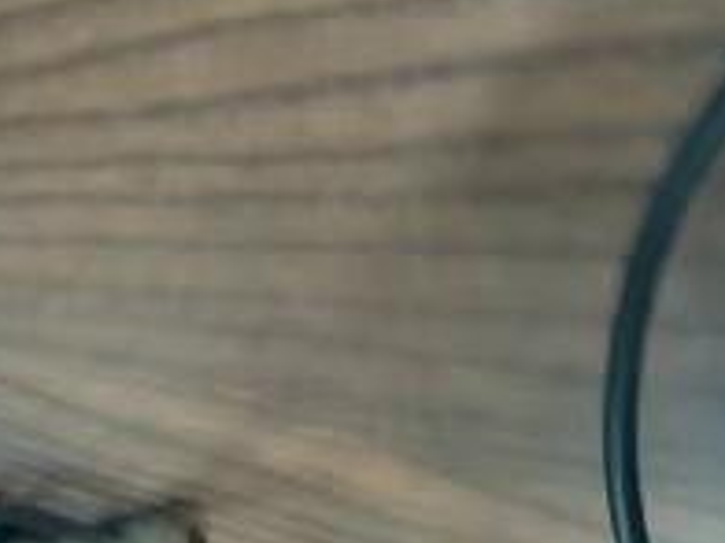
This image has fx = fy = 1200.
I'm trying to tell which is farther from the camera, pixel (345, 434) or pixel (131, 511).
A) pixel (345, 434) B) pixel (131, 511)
B) pixel (131, 511)
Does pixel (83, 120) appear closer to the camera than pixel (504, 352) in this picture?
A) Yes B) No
B) No
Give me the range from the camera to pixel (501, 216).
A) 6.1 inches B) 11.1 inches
A) 6.1 inches
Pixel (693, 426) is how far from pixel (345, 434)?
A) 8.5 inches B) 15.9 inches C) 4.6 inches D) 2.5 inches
D) 2.5 inches
